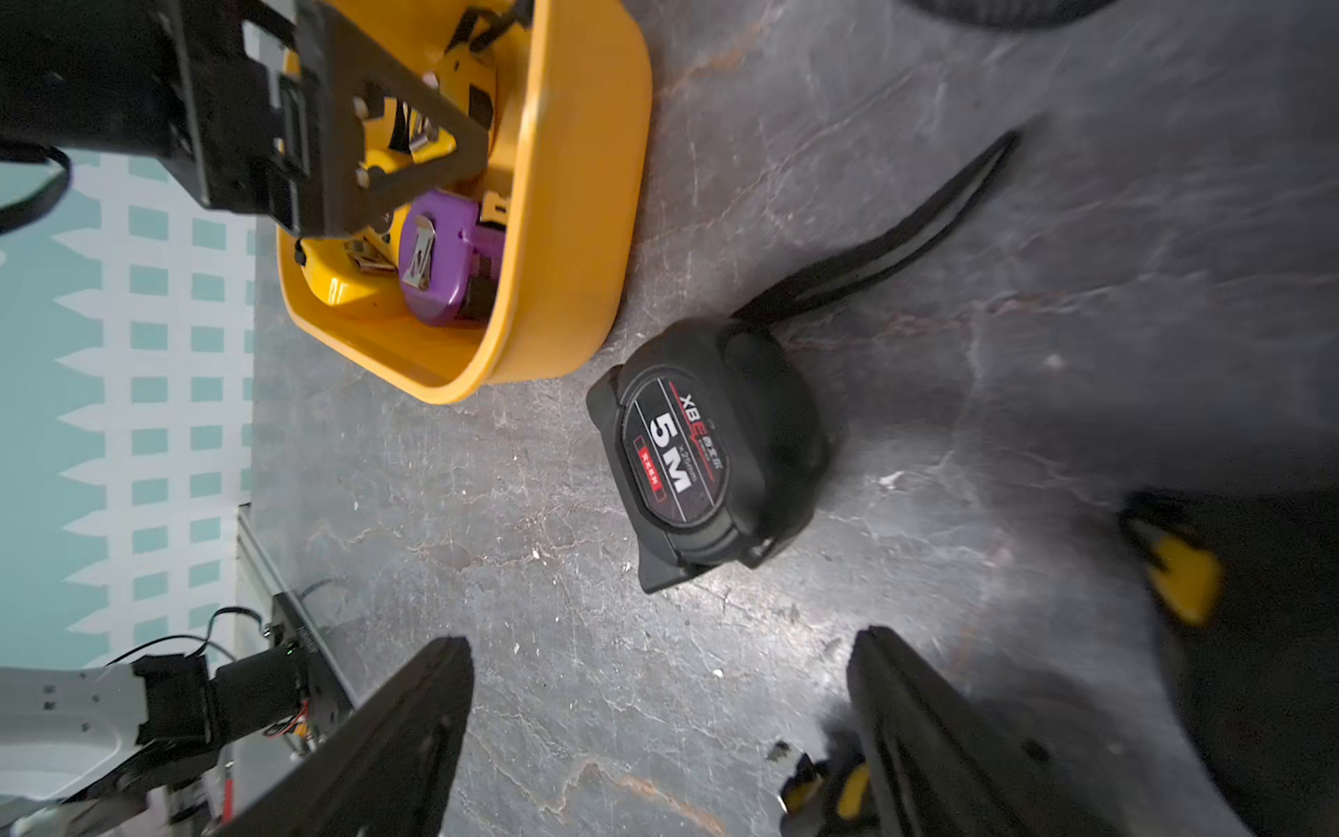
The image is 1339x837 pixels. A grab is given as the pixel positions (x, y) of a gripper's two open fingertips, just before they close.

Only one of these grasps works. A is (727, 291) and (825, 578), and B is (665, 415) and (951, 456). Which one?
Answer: A

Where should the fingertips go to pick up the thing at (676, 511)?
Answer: [[688, 312], [771, 591]]

